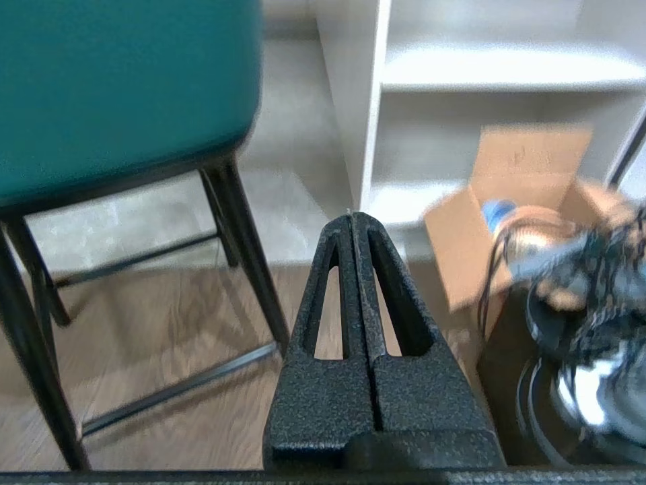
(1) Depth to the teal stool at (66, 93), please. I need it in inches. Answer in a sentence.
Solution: Along the camera's viewing axis, the teal stool at (66, 93) is 13.0 inches out.
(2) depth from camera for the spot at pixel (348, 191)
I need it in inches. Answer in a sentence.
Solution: Measured from the camera, the spot at pixel (348, 191) is 51.3 inches away.
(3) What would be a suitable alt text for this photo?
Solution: A black gripper points down over a floor, with a teal seat on the left and boxes of clutter on the right.
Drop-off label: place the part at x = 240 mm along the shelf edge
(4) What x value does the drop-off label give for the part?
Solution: The label gives an x value of 240 mm.
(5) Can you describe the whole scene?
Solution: A black two-fingered gripper reaches out over a floor that is part wood-look and part pale tile. To the left is a teal seat on dark metal legs, and to the right are white shelves. In front of the shelves, an open cardboard box and a tangle of cables sit among other blurry items.
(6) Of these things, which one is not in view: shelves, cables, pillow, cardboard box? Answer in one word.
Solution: Pillow
